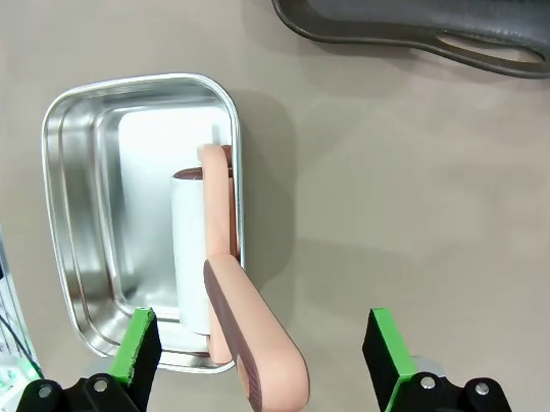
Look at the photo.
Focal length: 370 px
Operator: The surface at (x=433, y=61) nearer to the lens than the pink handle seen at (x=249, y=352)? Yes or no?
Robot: no
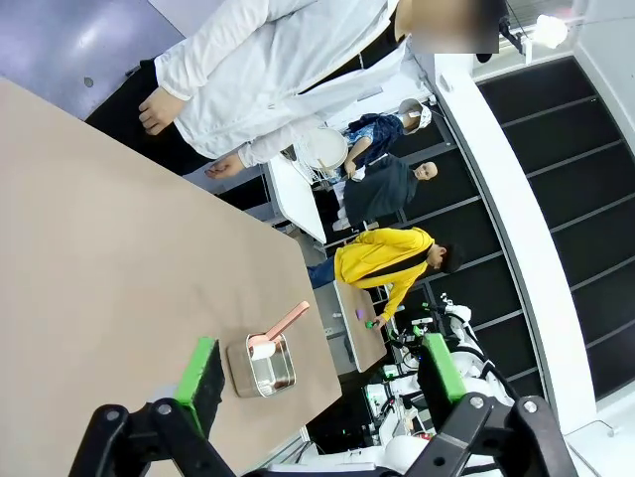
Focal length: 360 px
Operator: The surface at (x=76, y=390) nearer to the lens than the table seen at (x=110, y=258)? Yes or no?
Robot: yes
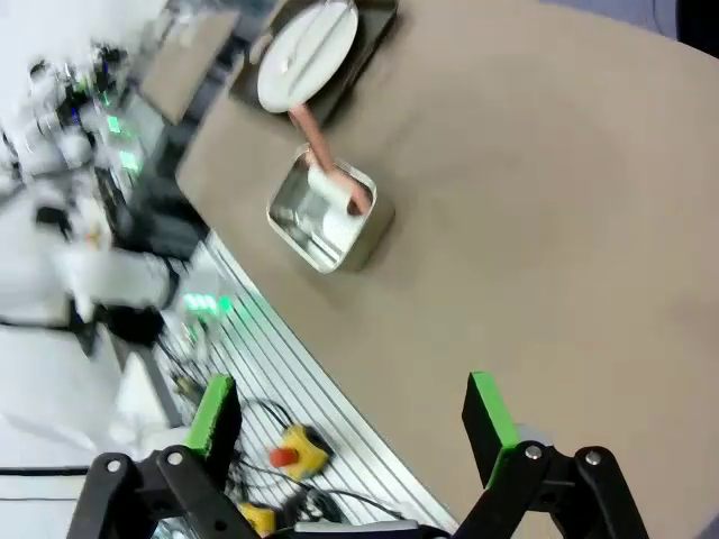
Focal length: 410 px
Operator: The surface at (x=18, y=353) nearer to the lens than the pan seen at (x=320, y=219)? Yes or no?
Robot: no
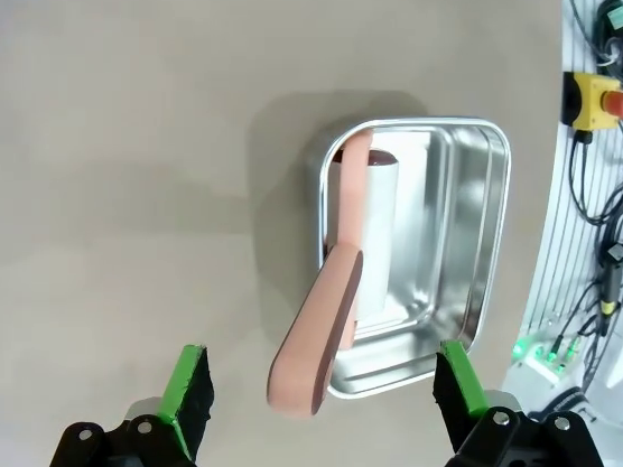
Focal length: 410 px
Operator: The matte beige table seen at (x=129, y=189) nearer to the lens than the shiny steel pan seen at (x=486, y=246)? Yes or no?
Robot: yes
